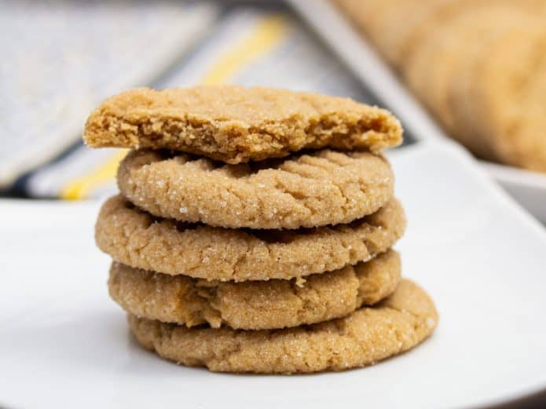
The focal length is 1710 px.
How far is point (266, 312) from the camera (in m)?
0.372
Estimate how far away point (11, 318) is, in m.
0.393
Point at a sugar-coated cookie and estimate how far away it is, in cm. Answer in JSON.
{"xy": [300, 341], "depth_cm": 37.1}
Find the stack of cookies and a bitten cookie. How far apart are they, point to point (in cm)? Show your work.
Stack of cookies: pixel (256, 230), depth ~ 37.2 cm
Bitten cookie: pixel (239, 123), depth ~ 36.8 cm
Gap in the image plane ~ 2.3 cm
Depth gap = 37.2 - 36.8 = 0.4 cm
Total distance = sqrt(gap in the image plane**2 + depth gap**2) = sqrt(2.3**2 + 0.4**2) = 2.3 cm
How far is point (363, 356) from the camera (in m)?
0.371
